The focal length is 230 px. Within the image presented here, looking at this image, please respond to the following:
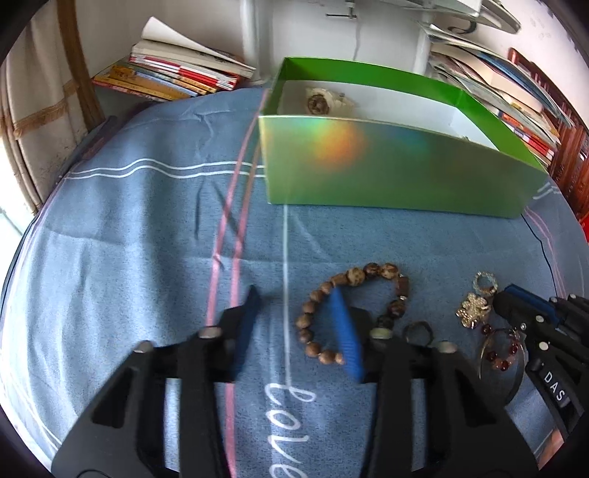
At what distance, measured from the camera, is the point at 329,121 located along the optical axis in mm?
110

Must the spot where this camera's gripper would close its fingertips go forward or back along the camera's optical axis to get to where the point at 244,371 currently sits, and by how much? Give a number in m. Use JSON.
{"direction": "back", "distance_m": 0.029}

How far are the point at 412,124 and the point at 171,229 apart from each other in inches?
13.04

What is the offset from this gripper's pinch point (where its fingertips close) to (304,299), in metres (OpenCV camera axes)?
(0.006, 0.004, -0.003)

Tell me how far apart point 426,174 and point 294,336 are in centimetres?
13.4

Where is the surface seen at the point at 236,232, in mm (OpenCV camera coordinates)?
(-40, -1, 155)

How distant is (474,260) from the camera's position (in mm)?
138

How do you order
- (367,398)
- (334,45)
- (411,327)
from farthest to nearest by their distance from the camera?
(334,45)
(411,327)
(367,398)

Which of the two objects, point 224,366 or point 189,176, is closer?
point 224,366

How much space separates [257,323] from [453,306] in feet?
0.420

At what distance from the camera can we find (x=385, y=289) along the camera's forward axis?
0.129 metres

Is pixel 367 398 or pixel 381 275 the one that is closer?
pixel 367 398

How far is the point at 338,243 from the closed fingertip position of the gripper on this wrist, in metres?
0.045

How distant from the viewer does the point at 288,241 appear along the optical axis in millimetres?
151

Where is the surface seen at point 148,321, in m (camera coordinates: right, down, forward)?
(-0.092, 0.056, 0.112)

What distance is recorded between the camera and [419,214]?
0.165 metres

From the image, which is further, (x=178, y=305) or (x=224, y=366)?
(x=178, y=305)

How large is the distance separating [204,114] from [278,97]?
150mm

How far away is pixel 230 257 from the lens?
142 mm

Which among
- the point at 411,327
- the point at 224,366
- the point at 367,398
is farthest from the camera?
the point at 411,327

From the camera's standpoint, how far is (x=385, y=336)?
0.239 feet

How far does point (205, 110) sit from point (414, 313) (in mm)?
343

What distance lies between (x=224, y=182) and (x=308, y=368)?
0.506 ft

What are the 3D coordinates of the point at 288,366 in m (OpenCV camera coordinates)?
(-0.003, 0.070, 0.104)

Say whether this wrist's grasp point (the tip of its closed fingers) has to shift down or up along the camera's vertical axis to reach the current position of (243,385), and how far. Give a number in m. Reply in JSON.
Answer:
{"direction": "down", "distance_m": 0.045}

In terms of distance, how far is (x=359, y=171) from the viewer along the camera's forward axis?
138 millimetres

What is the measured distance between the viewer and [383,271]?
5.13 inches
